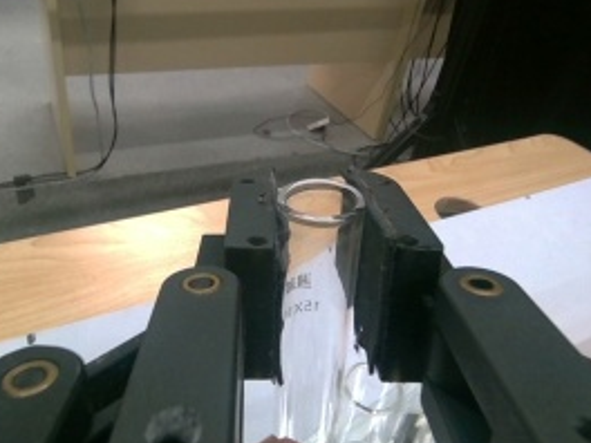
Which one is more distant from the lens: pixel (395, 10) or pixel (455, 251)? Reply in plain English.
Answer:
Looks like pixel (395, 10).
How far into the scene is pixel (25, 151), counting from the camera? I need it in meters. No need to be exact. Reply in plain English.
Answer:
It's about 1.6 m away.
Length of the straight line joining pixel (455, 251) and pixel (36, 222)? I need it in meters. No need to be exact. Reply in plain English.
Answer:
roughly 1.2 m
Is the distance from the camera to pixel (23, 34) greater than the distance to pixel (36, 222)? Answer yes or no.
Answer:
Yes
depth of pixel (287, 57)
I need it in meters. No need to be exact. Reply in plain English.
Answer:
I'd estimate 1.6 m.
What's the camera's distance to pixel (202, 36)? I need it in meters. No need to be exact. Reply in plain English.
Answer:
That's 1.4 m.
